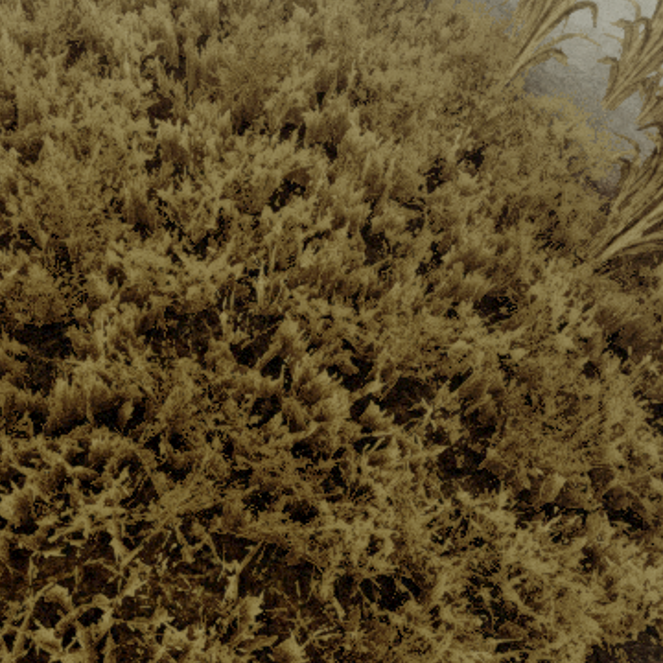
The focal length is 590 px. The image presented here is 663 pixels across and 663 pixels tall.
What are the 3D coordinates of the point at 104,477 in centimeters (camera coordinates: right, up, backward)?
(-119, -76, -295)

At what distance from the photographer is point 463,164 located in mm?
5100

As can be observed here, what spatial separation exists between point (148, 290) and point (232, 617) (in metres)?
1.91

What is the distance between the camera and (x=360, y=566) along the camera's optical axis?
3.34 meters

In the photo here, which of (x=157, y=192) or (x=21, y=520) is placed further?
(x=157, y=192)

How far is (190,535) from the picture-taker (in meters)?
3.13

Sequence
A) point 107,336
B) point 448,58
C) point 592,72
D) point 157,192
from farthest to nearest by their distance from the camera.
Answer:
point 592,72
point 448,58
point 157,192
point 107,336

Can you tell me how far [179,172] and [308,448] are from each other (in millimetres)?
2333

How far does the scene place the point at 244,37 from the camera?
196 inches

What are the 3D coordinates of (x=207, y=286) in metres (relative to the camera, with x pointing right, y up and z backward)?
(-0.76, 0.27, -3.50)

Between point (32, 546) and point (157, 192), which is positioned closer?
point (32, 546)

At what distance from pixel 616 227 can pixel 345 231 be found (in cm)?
217

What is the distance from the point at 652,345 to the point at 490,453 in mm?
1786

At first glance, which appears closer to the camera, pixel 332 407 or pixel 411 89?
pixel 332 407

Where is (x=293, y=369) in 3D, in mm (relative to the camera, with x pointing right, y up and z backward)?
(-259, -245, -3762)

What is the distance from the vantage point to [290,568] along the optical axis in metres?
3.21

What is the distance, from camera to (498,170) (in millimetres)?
5233

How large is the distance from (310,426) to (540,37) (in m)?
4.62

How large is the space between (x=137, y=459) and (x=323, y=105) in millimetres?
3365

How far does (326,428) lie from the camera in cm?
351

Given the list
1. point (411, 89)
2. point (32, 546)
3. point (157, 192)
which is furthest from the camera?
point (411, 89)

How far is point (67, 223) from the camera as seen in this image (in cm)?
356

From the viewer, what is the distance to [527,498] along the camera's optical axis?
3900 mm
